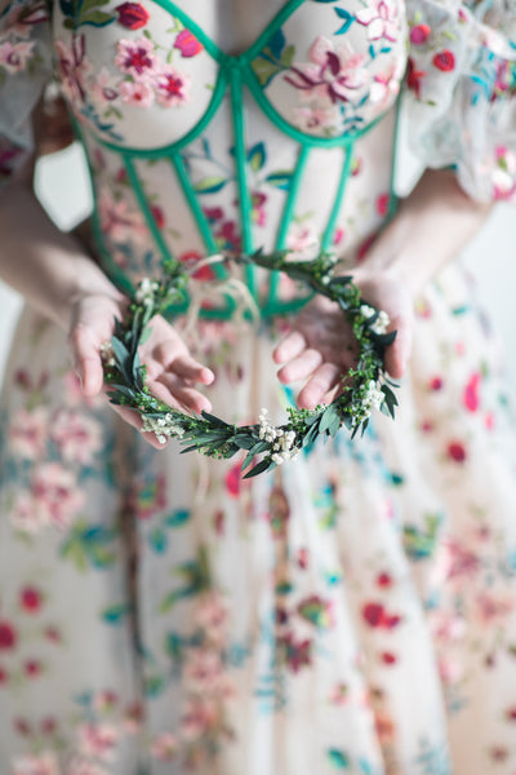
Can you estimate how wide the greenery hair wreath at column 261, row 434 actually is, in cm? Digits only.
19.0
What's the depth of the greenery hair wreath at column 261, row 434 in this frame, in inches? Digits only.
29.0
